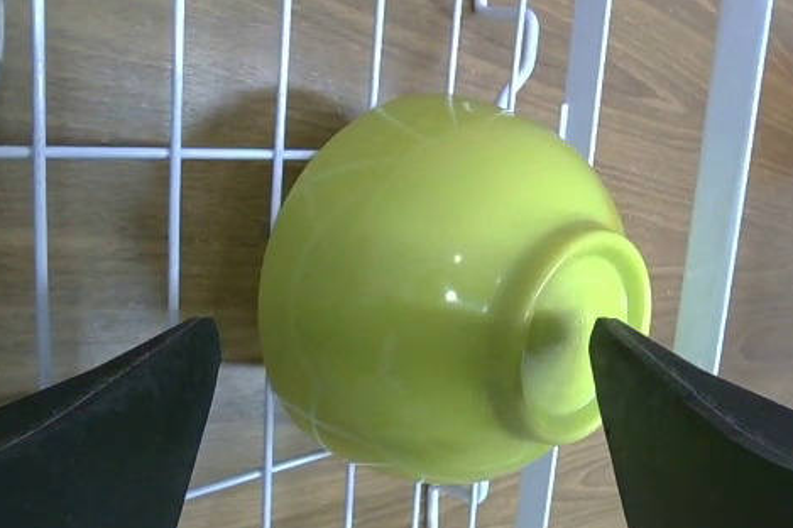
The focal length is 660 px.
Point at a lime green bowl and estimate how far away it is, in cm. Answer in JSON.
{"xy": [450, 251], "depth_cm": 13.9}
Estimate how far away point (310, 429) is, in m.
0.16
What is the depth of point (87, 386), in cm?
10.2
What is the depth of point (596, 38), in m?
0.22
